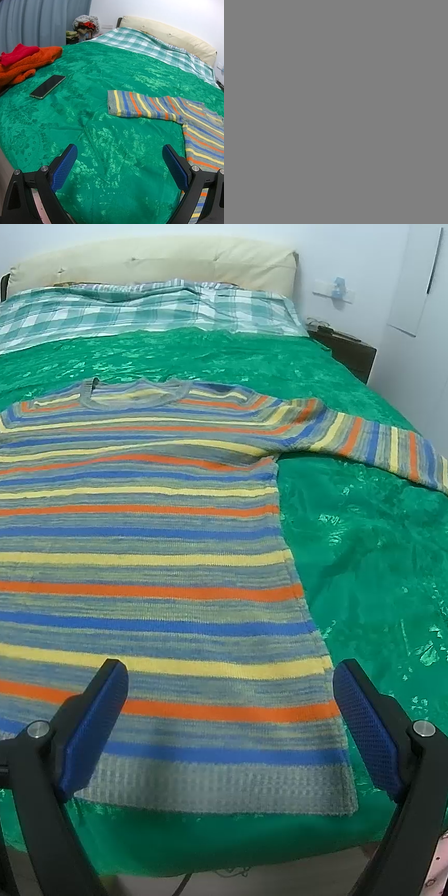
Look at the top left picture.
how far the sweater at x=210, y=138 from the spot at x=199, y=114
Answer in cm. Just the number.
11.8
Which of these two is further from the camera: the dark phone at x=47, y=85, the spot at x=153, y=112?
dark phone at x=47, y=85
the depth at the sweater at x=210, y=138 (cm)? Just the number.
24.2
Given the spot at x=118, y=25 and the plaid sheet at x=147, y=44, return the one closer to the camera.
plaid sheet at x=147, y=44
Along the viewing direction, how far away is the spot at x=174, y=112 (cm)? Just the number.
32.1
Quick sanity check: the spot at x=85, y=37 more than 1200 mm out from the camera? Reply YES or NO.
YES.
